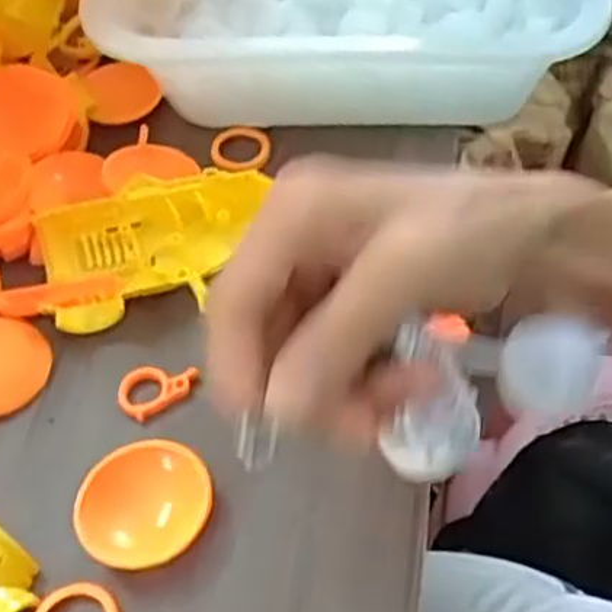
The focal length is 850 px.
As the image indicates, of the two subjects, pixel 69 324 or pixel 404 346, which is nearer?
pixel 404 346

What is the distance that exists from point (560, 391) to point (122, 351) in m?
0.25

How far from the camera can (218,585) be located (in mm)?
364

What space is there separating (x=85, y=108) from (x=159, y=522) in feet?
0.84

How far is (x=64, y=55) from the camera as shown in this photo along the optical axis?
1.807 ft

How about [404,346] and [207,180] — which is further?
[207,180]

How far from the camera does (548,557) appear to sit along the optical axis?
58.8 cm

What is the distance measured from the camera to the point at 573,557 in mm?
586

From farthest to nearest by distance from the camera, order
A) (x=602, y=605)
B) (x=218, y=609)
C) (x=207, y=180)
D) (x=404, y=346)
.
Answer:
1. (x=602, y=605)
2. (x=207, y=180)
3. (x=218, y=609)
4. (x=404, y=346)

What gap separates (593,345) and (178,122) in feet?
1.15

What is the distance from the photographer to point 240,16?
20.00 inches

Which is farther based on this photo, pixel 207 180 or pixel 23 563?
pixel 207 180

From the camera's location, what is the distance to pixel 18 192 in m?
0.47

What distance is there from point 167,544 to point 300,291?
156mm

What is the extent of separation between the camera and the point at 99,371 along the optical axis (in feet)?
1.45

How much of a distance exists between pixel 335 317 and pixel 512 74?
0.853ft

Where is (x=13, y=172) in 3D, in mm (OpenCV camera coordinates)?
(-154, -72, 463)

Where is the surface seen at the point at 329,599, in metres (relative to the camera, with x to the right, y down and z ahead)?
(0.010, 0.117, 0.354)

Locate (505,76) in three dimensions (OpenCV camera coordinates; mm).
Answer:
(108, -125, 448)

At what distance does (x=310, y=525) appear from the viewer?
1.187 ft

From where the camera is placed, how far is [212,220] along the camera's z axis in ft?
1.55

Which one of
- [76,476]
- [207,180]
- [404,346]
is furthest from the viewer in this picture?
[207,180]

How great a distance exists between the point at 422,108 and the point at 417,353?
26.6cm
